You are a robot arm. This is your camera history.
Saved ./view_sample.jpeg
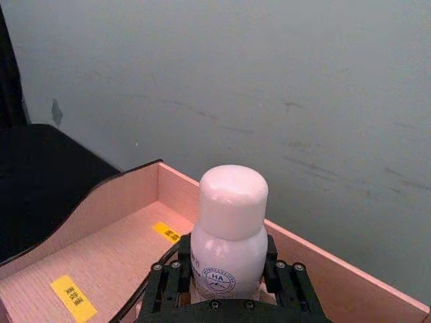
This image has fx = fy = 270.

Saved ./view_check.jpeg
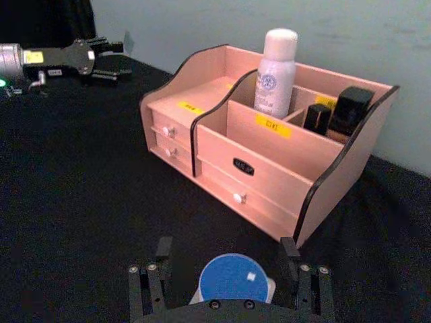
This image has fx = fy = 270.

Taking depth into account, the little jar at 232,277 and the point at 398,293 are 17 centimetres apart.
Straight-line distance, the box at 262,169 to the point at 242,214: 8 centimetres.
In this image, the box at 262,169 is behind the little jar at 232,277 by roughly 7 centimetres.
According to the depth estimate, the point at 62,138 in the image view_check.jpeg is 47 centimetres from the camera.
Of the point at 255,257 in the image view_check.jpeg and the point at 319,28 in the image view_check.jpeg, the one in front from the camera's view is the point at 255,257 in the image view_check.jpeg.
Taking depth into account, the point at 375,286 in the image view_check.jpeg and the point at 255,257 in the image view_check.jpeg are 12 centimetres apart.
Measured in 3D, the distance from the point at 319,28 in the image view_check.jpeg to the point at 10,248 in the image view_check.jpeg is 52 centimetres.
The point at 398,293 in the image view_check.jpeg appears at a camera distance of 25 centimetres.
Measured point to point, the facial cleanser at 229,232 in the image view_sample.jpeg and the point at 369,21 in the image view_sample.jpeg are 21 centimetres apart.
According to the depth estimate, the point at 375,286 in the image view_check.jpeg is 26 centimetres from the camera.
